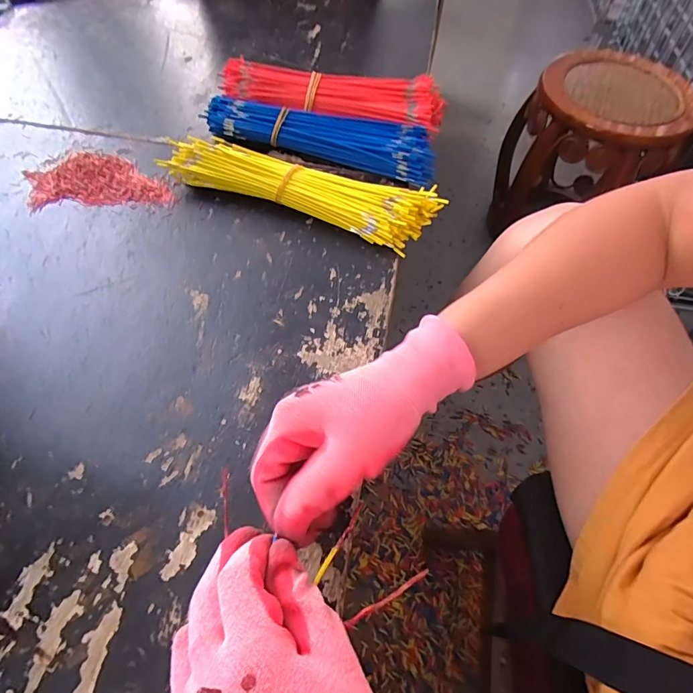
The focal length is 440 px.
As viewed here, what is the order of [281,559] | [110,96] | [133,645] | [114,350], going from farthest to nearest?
[110,96]
[114,350]
[133,645]
[281,559]

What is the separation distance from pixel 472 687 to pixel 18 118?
0.995 meters

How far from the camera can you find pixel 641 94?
87.7 cm

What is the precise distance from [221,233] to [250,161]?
3.15 inches

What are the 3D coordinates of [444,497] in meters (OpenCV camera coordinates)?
(0.188, 0.291, 0.857)

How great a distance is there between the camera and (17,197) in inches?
17.49

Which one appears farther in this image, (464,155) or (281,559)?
(464,155)

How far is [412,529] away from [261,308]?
60.5 cm

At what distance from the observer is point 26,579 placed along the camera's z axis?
275 mm

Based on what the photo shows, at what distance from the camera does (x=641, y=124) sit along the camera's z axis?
839 millimetres

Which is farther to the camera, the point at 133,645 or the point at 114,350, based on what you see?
the point at 114,350

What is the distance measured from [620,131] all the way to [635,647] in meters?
0.877

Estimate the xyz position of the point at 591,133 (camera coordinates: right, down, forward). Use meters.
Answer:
(0.467, -0.406, 0.848)

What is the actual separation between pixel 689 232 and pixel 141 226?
437 millimetres

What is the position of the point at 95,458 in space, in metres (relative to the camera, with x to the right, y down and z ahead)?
(-0.178, 0.079, 0.314)

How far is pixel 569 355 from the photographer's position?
398 mm

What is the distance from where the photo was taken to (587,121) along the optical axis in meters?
0.858

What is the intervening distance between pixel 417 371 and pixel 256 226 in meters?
0.260

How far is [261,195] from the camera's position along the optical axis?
438mm

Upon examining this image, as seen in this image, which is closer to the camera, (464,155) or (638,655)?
(638,655)

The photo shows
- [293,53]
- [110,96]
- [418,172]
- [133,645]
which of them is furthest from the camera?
[293,53]

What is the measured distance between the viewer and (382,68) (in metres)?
0.646

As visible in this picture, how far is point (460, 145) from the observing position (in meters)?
1.423
